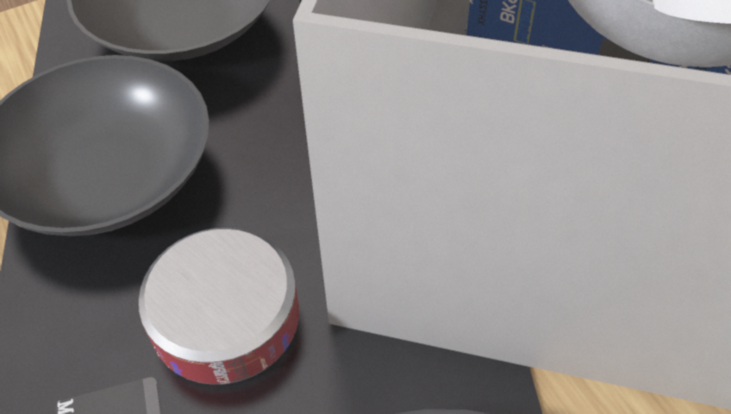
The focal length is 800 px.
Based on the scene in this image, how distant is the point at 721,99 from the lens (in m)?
0.264

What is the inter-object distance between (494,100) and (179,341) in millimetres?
218

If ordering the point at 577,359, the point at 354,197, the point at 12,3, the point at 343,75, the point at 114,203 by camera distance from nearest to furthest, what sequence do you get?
the point at 343,75 < the point at 354,197 < the point at 577,359 < the point at 114,203 < the point at 12,3

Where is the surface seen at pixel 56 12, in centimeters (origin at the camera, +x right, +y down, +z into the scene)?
(-24.4, -15.3, 63.1)

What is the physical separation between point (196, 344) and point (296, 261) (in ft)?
0.304

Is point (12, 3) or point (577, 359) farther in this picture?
point (12, 3)

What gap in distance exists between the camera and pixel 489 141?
0.307 m

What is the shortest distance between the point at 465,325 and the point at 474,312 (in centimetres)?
1.6

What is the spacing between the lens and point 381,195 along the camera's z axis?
1.152 feet

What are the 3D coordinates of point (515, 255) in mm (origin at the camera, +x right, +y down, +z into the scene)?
(68, 22, 362)

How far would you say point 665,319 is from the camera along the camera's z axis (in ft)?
1.220

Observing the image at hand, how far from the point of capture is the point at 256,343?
416mm

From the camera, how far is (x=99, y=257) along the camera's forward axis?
0.490 m

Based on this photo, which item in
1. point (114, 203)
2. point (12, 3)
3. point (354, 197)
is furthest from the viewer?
point (12, 3)

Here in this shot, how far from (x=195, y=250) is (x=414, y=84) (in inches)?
8.04

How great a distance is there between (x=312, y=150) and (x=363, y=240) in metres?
0.063

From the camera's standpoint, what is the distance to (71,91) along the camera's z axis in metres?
0.549

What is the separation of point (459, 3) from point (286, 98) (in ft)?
0.533

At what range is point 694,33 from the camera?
386mm

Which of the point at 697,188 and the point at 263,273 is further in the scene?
the point at 263,273

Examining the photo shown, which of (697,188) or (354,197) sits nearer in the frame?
(697,188)

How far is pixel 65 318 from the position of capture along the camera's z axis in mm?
464

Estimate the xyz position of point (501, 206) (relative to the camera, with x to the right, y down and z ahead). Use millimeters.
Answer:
(57, 0, 336)
